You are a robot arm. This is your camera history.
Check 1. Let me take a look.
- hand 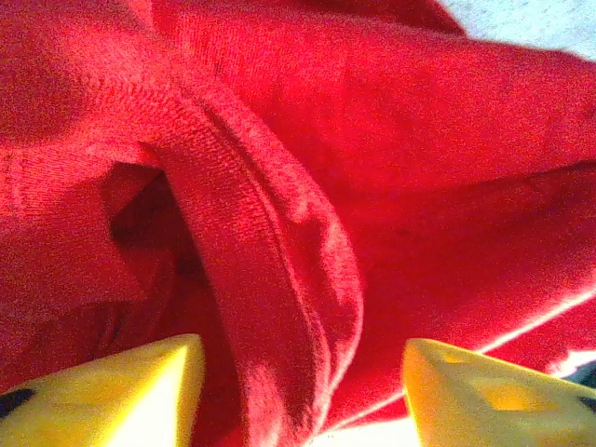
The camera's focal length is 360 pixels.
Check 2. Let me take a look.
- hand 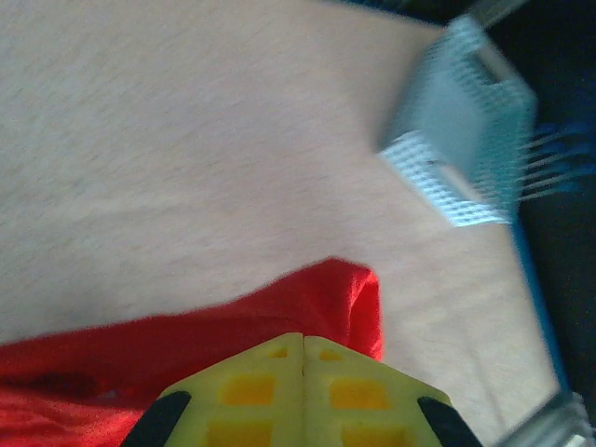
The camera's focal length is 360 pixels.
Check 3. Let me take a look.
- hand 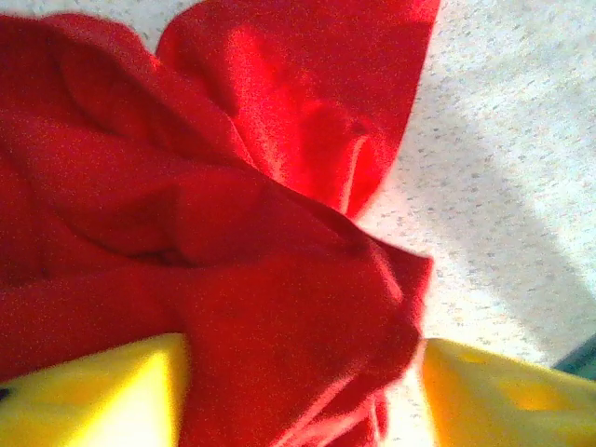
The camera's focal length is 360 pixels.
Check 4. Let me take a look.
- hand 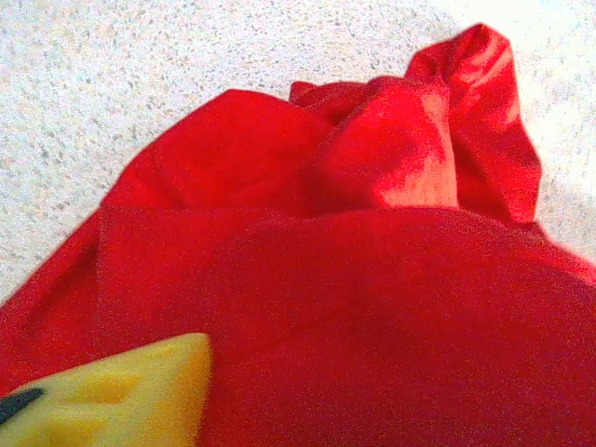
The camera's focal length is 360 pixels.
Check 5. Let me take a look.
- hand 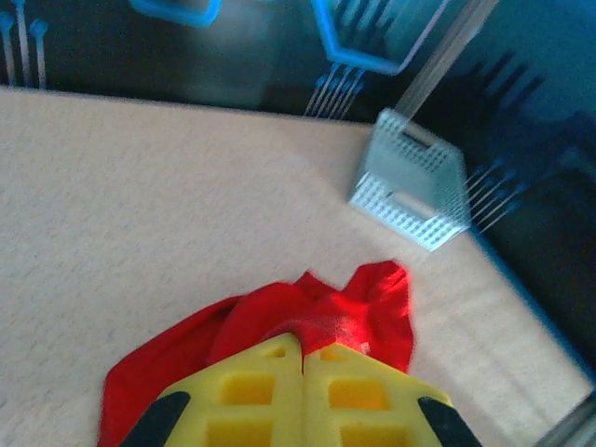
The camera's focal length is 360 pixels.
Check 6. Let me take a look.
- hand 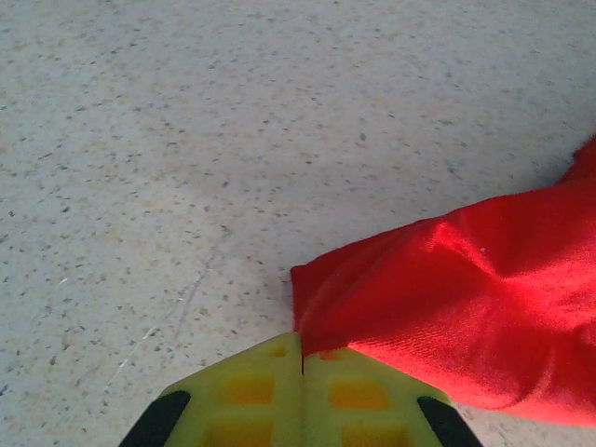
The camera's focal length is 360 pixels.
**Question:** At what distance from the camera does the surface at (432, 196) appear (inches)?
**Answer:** 9.3

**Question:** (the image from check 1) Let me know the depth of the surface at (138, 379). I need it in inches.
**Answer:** 2.7

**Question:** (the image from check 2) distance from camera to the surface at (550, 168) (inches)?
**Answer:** 25.5

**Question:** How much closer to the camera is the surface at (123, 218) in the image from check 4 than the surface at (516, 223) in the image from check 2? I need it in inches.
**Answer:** 21.7

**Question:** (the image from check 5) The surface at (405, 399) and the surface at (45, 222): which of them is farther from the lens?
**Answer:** surface at (45, 222)

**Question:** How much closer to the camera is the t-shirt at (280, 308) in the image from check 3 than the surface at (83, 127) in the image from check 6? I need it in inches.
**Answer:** 4.7

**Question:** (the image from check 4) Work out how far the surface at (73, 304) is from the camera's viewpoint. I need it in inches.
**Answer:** 7.3

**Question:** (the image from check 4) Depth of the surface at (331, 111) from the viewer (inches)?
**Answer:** 7.4

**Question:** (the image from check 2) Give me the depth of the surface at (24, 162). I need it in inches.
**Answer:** 12.0

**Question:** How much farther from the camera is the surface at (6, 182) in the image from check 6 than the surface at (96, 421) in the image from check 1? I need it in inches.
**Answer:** 5.8

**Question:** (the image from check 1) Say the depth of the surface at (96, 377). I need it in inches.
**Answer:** 2.8

